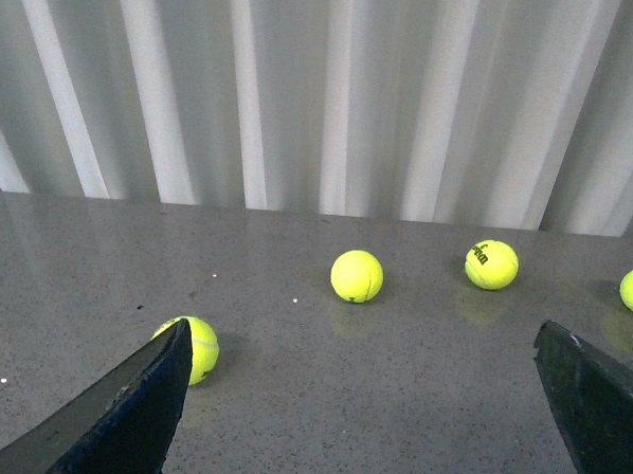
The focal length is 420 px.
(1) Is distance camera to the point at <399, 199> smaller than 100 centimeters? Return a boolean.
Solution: True
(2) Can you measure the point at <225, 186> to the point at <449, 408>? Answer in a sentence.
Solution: As the crow flies, the point at <225, 186> to the point at <449, 408> is 52.4 centimeters.
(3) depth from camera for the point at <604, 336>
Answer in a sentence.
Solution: Seen from the camera, the point at <604, 336> lies at a depth of 51.5 centimeters.
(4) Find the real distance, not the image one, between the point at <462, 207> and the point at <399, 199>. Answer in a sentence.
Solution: From the point at <462, 207> to the point at <399, 199> it is 11.2 centimeters.
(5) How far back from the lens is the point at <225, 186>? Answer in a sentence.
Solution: The point at <225, 186> sits 75.8 centimeters from the camera.
